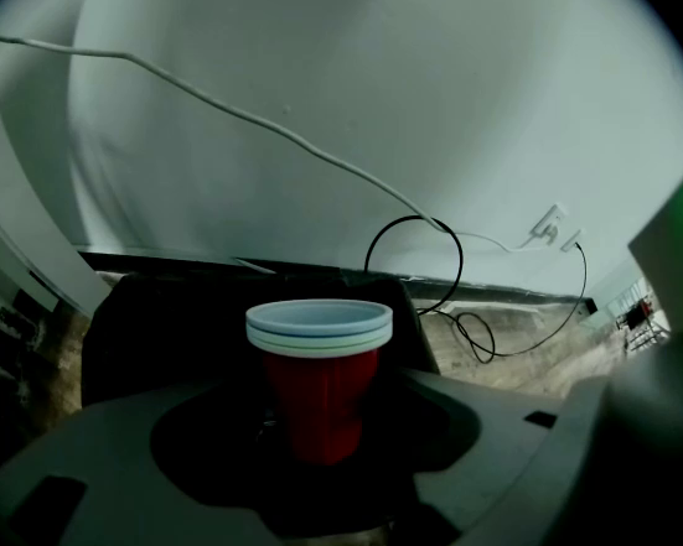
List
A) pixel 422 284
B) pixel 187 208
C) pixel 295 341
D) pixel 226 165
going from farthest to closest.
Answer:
pixel 422 284
pixel 187 208
pixel 226 165
pixel 295 341

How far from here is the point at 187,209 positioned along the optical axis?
253 millimetres

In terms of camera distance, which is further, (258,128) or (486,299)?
(486,299)

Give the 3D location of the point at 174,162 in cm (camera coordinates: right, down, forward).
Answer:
(-23.8, -16.5, 18.8)

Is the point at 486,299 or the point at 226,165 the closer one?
the point at 226,165

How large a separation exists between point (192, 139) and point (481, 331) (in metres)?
0.876

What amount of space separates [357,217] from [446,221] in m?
0.173

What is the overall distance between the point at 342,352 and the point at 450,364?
22.04 inches

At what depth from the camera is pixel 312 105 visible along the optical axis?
0.567 feet

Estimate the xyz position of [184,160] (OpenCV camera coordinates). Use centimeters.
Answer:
(-22.0, -16.5, 19.0)

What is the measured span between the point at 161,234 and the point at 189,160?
7.54 inches

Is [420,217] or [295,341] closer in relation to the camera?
[295,341]

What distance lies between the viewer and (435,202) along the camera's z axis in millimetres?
297

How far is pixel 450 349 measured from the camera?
493 millimetres

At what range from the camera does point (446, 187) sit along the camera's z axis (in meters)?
0.274

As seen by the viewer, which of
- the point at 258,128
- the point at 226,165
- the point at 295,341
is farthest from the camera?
the point at 226,165

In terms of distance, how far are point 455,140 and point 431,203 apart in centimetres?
10.9

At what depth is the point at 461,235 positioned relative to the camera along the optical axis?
0.363 metres

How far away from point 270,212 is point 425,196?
256mm

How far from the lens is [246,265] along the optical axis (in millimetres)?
369

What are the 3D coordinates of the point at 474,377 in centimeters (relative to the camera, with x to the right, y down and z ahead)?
(40.1, 30.4, 45.7)

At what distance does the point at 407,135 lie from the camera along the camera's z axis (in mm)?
209

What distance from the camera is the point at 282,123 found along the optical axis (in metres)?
0.184
